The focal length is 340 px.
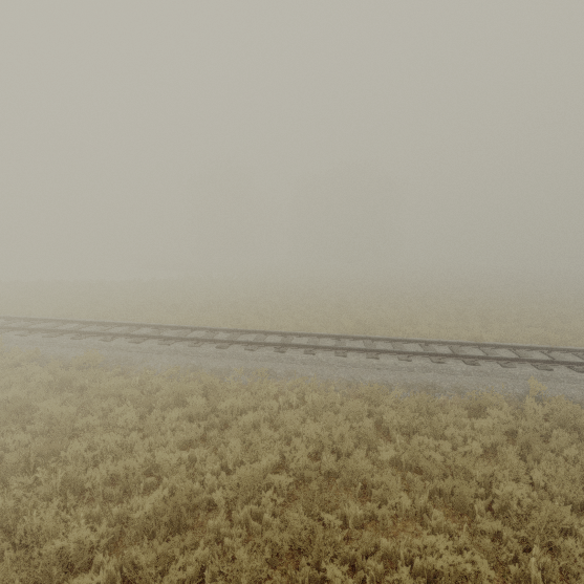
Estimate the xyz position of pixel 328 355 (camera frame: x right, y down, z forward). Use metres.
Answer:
(1.28, 2.24, 11.60)

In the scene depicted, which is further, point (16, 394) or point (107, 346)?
point (107, 346)

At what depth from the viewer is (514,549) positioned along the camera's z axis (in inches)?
188

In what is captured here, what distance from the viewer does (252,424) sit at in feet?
25.8

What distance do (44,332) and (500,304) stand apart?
1116 inches

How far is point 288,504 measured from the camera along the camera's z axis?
579 centimetres

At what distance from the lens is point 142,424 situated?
25.9 feet

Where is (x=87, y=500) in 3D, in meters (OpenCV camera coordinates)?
(-3.53, 3.60, 5.63)

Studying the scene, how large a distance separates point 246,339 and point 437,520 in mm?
9396

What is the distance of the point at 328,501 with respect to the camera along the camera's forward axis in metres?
5.88

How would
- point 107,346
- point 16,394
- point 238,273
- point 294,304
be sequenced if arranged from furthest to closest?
1. point 238,273
2. point 294,304
3. point 107,346
4. point 16,394

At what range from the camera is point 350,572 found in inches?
180

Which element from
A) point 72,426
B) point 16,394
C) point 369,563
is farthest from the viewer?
point 16,394

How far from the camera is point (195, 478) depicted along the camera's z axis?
5.93 meters

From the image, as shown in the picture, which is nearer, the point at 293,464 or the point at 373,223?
the point at 293,464

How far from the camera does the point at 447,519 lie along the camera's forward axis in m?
5.53

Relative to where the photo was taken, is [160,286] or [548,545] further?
[160,286]

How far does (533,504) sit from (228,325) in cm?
1278

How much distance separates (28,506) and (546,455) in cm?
941

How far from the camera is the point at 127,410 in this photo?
8.02m
